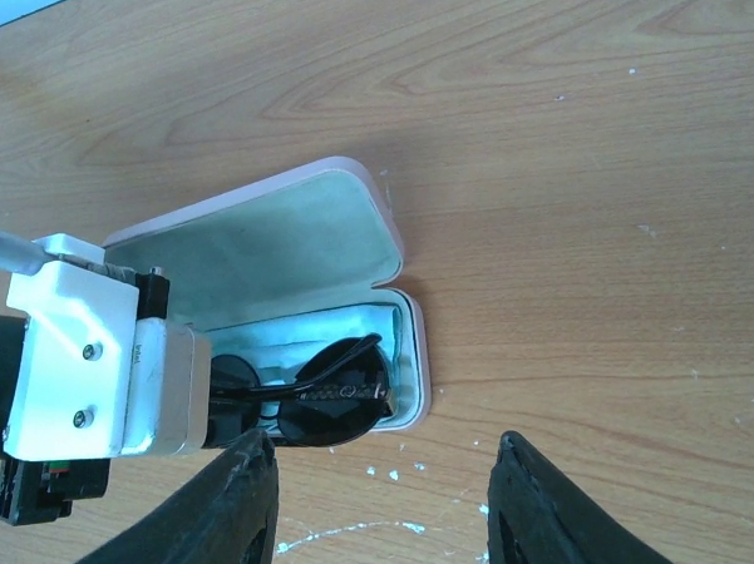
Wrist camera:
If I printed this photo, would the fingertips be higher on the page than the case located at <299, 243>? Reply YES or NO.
NO

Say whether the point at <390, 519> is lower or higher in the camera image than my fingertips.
lower

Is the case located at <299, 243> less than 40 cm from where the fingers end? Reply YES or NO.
YES

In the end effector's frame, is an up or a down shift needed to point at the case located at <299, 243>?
down

